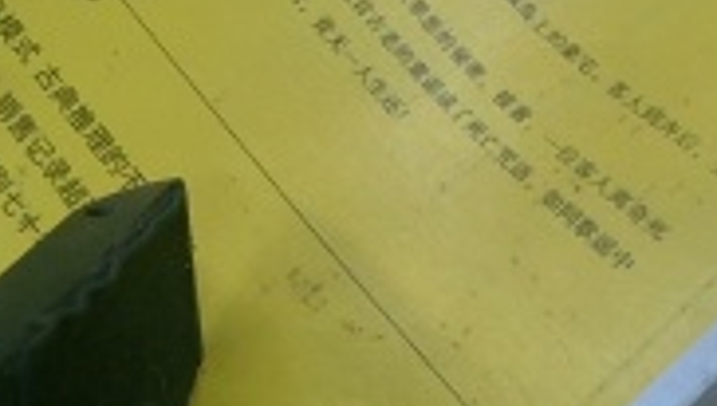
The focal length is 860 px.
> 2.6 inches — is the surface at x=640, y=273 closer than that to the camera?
Nope.
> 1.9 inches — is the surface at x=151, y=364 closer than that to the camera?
Nope.
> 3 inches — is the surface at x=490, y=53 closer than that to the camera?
Nope.
